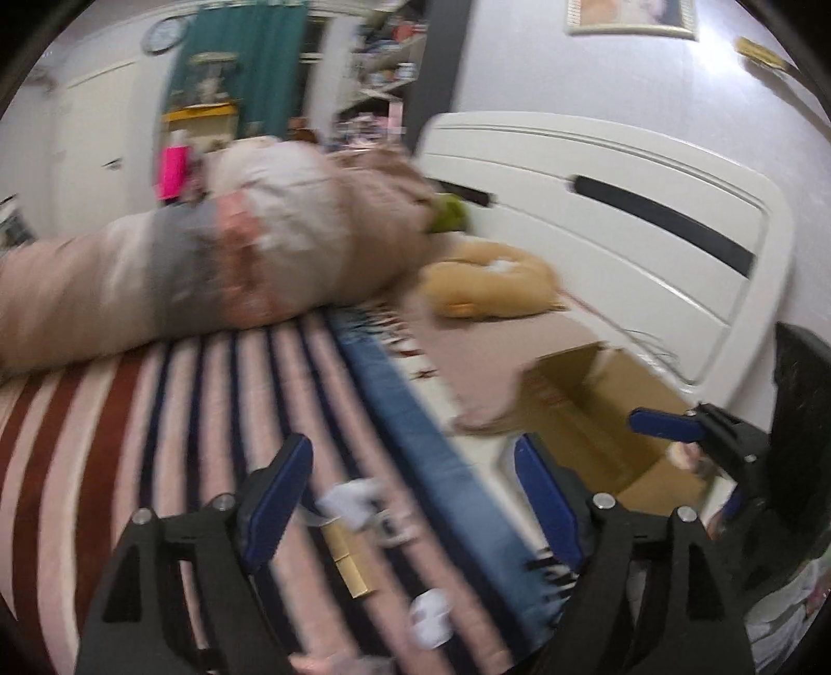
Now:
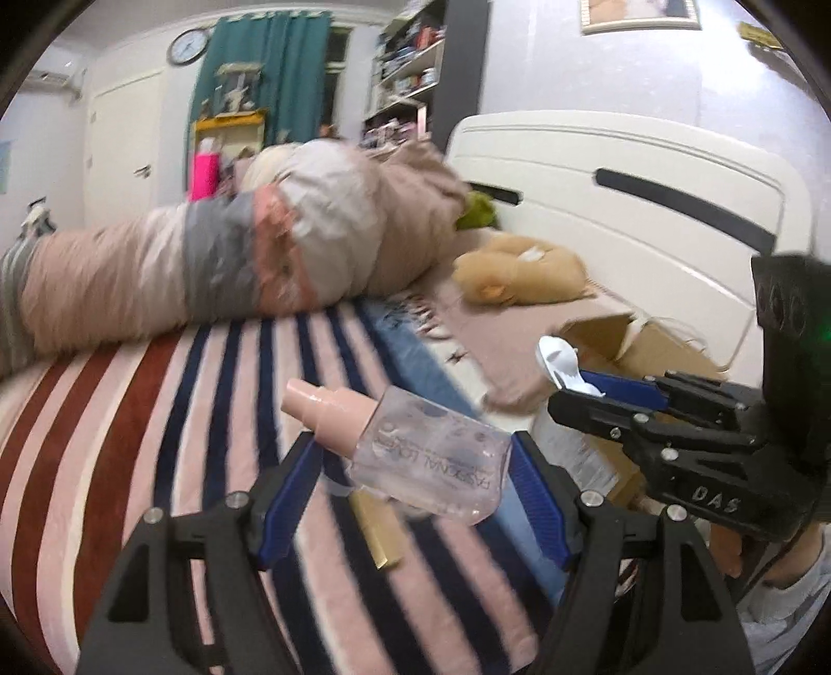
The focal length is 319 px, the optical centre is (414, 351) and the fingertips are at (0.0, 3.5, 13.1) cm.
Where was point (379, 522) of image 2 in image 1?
[354, 552]
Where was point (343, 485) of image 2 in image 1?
[318, 515]
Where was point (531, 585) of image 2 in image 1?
[502, 607]
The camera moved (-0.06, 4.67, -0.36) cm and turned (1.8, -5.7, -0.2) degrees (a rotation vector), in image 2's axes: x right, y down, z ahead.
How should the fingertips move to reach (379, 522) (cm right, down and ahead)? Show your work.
In image 1: (354, 552)
Lens distortion: too large to triangulate
Estimated depth ≈ 26.7 cm
Right of the camera ≈ -3.3 cm
Down from the camera ≈ 16.1 cm
Offset = (right, down, depth) − fingertips = (-3.3, 16.1, 26.7) − (0.0, 3.5, 13.1) = (-3.3, 12.6, 13.6) cm
If I closed now, would that point be between the fingertips? no
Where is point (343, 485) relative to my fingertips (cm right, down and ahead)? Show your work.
In image 1: (318, 515)
Lens distortion: too large to triangulate
Estimated depth ≈ 31.3 cm
Right of the camera ≈ -7.6 cm
Down from the camera ≈ 14.3 cm
Offset = (right, down, depth) − fingertips = (-7.6, 14.3, 31.3) − (0.0, 3.5, 13.1) = (-7.6, 10.8, 18.2) cm
If I closed now, would that point be between the fingertips? no
